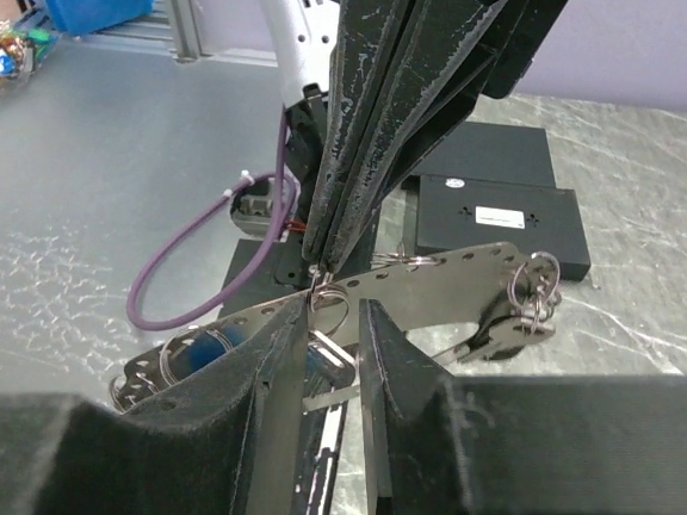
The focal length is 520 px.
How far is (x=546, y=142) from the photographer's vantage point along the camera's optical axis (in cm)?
57.5

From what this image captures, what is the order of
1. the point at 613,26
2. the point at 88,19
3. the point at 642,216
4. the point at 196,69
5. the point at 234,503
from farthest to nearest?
the point at 88,19 > the point at 196,69 > the point at 613,26 > the point at 642,216 > the point at 234,503

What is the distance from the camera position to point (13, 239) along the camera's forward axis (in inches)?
19.68

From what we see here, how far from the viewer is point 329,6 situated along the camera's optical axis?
0.388 meters

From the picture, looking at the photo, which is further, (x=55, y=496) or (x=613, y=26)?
(x=613, y=26)

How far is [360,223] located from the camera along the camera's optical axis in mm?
141

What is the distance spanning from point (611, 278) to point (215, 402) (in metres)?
0.485

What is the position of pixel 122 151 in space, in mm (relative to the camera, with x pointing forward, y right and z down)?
(583, -249, -119)

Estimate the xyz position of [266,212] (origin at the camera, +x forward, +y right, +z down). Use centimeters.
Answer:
(51.8, -7.7, -4.5)

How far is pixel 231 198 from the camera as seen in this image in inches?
21.03

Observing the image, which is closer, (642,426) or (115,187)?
(642,426)

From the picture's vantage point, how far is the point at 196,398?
3.08 inches

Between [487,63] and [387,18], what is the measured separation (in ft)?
0.156

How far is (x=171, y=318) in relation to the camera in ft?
1.456

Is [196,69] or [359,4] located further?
[196,69]

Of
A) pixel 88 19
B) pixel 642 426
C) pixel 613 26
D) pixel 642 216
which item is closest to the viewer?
pixel 642 426

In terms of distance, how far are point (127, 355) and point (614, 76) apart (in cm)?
66.3

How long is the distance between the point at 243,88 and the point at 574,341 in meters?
0.491

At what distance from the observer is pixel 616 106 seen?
2.156 feet

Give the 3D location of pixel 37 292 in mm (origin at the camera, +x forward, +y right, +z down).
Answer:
(460, -270, 31)

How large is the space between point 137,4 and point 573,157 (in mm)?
654

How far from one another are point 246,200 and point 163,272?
110 millimetres

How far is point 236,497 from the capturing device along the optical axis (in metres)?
0.065
